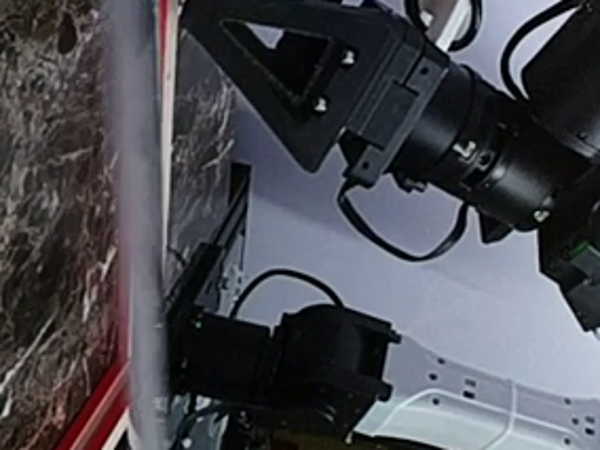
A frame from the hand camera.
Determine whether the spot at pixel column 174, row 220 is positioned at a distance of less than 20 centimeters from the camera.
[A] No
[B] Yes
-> [A] No
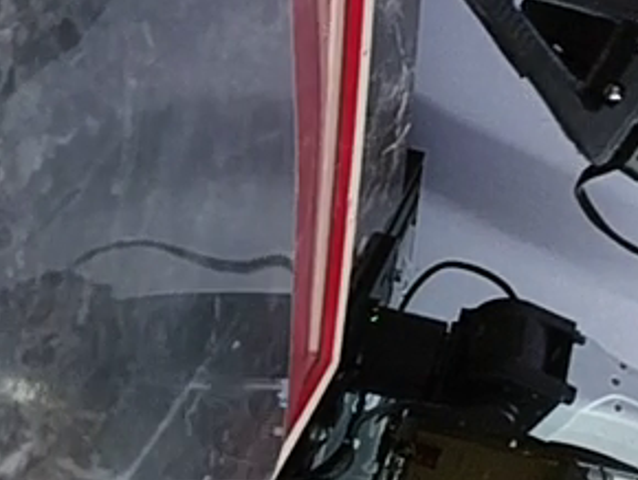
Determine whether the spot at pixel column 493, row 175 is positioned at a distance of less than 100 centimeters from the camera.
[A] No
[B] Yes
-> [B] Yes
